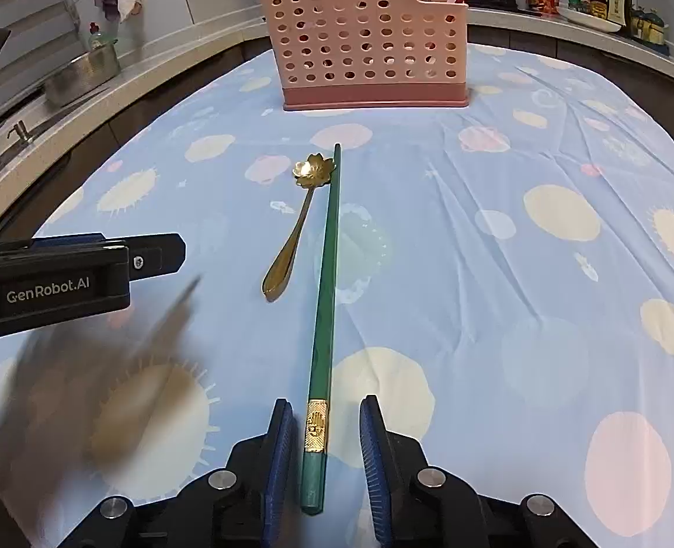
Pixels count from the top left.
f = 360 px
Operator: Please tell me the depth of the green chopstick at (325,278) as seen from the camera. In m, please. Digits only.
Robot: 0.167
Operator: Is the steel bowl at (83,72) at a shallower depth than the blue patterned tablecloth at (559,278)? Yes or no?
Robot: no
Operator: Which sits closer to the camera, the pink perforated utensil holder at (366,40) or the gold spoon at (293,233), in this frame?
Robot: gold spoon
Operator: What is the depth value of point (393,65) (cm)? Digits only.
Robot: 29.0
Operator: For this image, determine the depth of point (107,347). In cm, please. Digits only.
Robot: 15.9
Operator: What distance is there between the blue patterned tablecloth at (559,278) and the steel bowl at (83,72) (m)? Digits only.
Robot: 1.110
